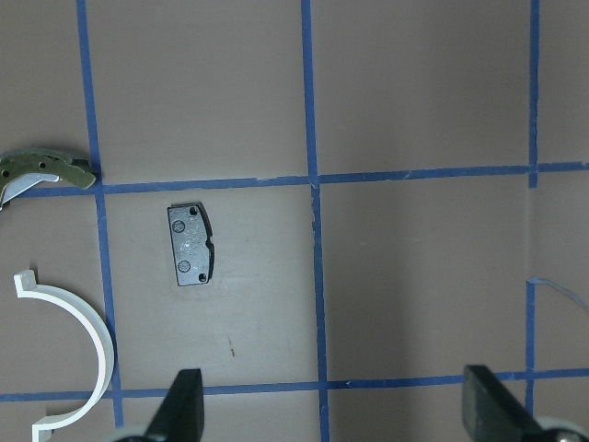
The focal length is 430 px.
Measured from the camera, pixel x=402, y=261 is 48.4 centimeters away.
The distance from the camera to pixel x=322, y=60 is 46.1 centimeters.
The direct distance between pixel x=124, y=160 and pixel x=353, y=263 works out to 28.0 centimeters.
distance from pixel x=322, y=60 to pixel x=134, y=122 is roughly 21.6 centimeters
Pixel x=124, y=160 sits 47.3 centimeters from the camera.
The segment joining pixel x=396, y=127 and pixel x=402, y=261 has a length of 15.0 centimeters.
